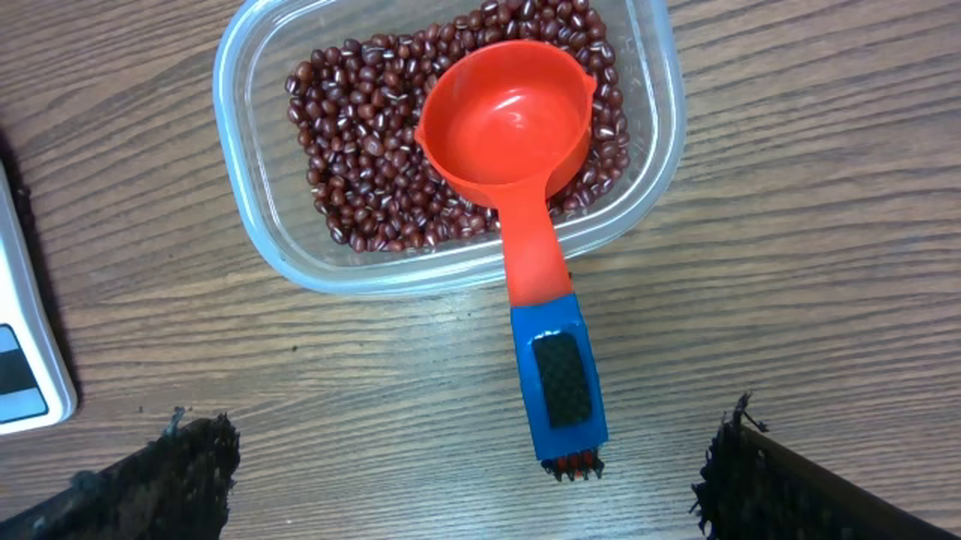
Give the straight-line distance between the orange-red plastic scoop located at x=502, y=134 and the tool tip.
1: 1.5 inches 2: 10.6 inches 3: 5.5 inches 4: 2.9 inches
3
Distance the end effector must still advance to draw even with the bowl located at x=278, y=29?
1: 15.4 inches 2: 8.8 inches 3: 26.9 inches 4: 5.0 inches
4
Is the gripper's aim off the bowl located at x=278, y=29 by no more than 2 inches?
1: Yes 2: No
2
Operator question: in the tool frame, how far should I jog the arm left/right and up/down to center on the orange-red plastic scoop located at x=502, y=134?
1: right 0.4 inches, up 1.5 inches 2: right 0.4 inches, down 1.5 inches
1
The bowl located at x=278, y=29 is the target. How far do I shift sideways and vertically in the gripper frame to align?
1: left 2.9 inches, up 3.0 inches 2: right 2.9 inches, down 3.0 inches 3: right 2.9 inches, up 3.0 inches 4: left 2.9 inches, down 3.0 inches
1
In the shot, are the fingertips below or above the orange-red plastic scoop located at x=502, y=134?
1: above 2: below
2
